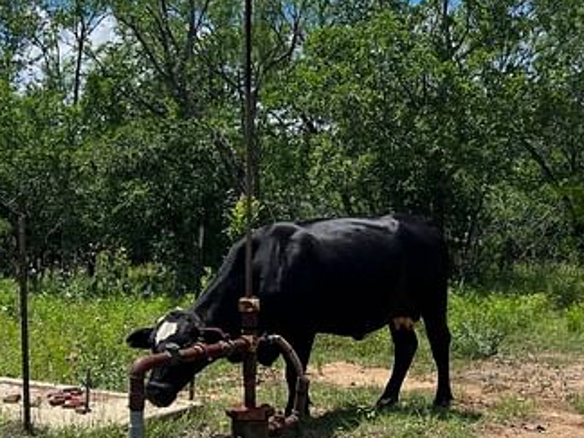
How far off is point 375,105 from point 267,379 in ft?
32.2

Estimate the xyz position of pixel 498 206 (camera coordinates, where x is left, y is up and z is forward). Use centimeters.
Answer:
(-468, 29, 2074)

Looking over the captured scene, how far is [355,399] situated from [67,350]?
3556 millimetres

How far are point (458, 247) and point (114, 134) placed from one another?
9.37 m

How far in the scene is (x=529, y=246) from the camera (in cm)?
2197

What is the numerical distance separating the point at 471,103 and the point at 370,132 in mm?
2038

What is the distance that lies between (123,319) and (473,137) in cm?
865

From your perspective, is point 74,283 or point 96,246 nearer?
point 74,283

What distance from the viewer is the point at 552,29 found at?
1945cm

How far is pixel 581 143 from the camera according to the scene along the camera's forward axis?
23.9 m

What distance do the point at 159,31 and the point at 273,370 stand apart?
18.1 meters

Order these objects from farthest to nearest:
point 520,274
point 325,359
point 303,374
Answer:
point 520,274 → point 325,359 → point 303,374

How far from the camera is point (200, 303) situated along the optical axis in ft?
22.6

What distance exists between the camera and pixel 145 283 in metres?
19.2

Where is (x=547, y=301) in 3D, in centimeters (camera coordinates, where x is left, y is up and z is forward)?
(-449, -146, 1610)

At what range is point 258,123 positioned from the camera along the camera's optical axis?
23817 mm

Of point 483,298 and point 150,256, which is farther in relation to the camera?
point 150,256

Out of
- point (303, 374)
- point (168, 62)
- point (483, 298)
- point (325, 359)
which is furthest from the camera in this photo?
point (168, 62)

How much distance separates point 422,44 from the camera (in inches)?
710

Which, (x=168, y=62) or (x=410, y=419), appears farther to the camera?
(x=168, y=62)

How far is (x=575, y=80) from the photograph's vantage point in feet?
63.8

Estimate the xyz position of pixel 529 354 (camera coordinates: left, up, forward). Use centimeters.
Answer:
(-292, -167, 1127)

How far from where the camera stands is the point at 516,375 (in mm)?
9744
